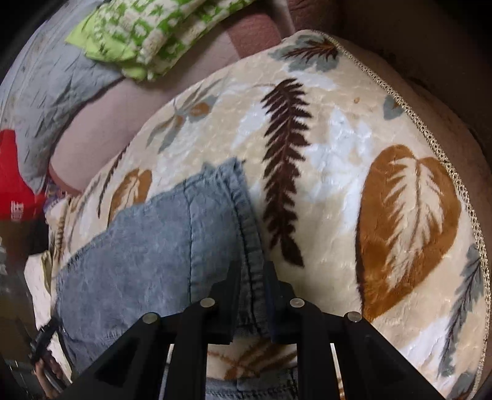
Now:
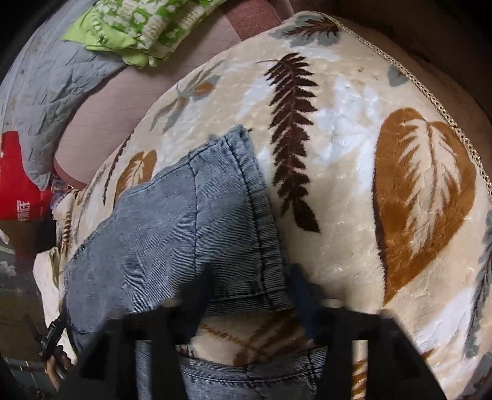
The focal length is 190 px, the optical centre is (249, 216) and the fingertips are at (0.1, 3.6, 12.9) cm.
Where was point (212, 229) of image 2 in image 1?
[206, 259]
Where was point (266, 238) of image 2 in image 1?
[256, 272]
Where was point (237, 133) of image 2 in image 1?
[231, 167]
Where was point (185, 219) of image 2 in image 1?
[181, 247]
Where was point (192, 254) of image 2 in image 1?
[187, 282]
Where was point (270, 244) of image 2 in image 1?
[259, 277]
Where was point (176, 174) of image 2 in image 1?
[172, 200]
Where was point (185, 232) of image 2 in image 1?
[180, 260]
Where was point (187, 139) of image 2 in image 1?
[182, 164]
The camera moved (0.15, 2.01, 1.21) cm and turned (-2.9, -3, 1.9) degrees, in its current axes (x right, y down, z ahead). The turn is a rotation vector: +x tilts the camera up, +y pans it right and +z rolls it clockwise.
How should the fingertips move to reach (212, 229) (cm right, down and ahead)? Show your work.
Same point in image 1: (206, 259)
Lens distortion: too large to triangulate
Depth by eye ≈ 15.6 cm
Right of the camera = (x − centre x) × depth / focal length = (212 − 249) × 15.6 / 190 = -3.0 cm
Down from the camera = (y − centre y) × depth / focal length = (229 − 216) × 15.6 / 190 = 1.1 cm
Offset = (right, down, depth) − fingertips = (-3.0, 1.1, 15.6) − (0.1, 3.6, 12.9) = (-3.1, -2.5, 2.7) cm
Between the fingers? no
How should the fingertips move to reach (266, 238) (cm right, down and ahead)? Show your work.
Same point in image 1: (256, 272)
Lens distortion: too large to triangulate
Depth by eye ≈ 13.8 cm
Right of the camera = (x − centre x) × depth / focal length = (266 − 249) × 13.8 / 190 = 1.2 cm
Down from the camera = (y − centre y) × depth / focal length = (238 − 216) × 13.8 / 190 = 1.6 cm
Offset = (right, down, depth) − fingertips = (1.2, 1.6, 13.8) − (0.1, 3.6, 12.9) = (1.1, -2.0, 0.9) cm
Between the fingers? maybe
